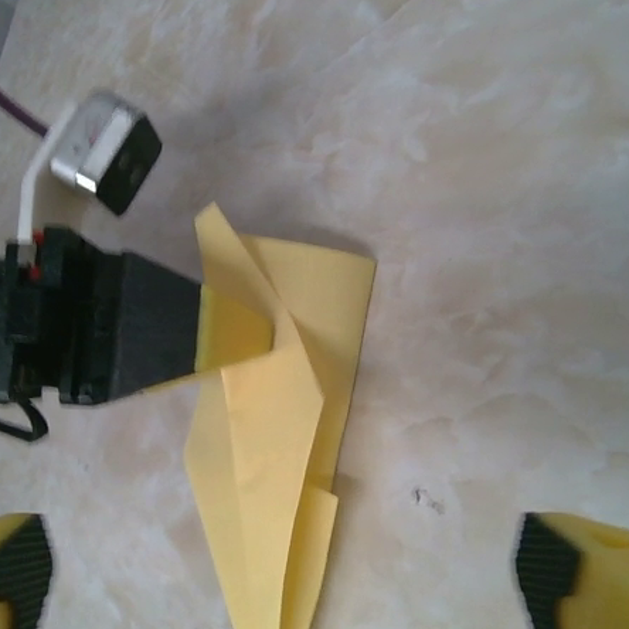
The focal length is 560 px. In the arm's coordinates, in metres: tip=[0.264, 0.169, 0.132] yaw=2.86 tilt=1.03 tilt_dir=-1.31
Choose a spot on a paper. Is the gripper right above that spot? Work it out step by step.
Paper: pixel (275, 411)
Where the gripper would land: (527, 541)
Error right in the picture ≈ -0.096 m
Error up in the picture ≈ 0.056 m
Picture right, in the arm's axes = (cos(yaw), sin(yaw)) = (cos(2.86), sin(2.86)) = (-0.961, 0.278)
Picture up, in the arm's axes = (-sin(yaw), cos(yaw)) = (-0.278, -0.961)
Move = error right × picture right + error up × picture up = -0.096 × (-0.961, 0.278) + 0.056 × (-0.278, -0.961) = (0.077, -0.081) m
Goal = tip + move = (0.264, 0.169) + (0.077, -0.081) = (0.341, 0.088) m
Distance to move = √(0.077² + (-0.081)²) = 0.112 m
Lined up (within 0.02 m)? 0.112 ≥ 0.02, so no
